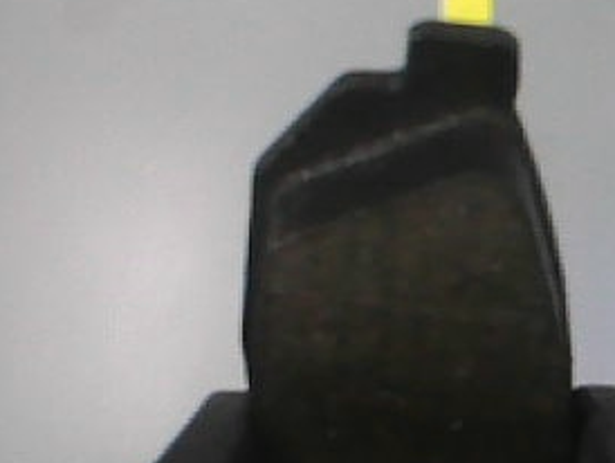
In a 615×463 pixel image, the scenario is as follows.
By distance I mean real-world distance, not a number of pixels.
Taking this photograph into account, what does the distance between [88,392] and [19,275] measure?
5.59 inches

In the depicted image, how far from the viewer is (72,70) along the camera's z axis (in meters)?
1.206

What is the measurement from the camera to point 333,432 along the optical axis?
10.8cm

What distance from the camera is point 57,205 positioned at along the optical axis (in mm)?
1164

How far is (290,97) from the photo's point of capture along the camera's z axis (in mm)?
1084

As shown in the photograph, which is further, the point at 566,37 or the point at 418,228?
the point at 566,37

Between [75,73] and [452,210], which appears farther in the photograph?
[75,73]

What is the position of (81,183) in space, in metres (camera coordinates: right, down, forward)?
(-0.231, -0.051, 1.167)

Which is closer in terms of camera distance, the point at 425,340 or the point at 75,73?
the point at 425,340

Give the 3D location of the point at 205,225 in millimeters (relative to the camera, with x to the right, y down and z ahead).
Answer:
(-103, -6, 1139)

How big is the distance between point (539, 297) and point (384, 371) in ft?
0.054

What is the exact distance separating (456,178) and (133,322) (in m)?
1.039

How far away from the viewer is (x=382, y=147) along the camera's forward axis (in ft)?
0.335

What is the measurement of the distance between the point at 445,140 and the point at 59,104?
113.6cm

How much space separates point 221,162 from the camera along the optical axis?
1.156 meters

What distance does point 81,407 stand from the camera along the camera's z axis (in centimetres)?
110.1

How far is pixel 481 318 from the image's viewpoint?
0.339ft

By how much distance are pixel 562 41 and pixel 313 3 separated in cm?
27.4

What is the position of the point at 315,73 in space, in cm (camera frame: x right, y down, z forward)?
(0.8, -15.7, 108.8)

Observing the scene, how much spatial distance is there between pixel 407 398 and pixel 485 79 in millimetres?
31

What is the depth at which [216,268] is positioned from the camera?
3.690 feet
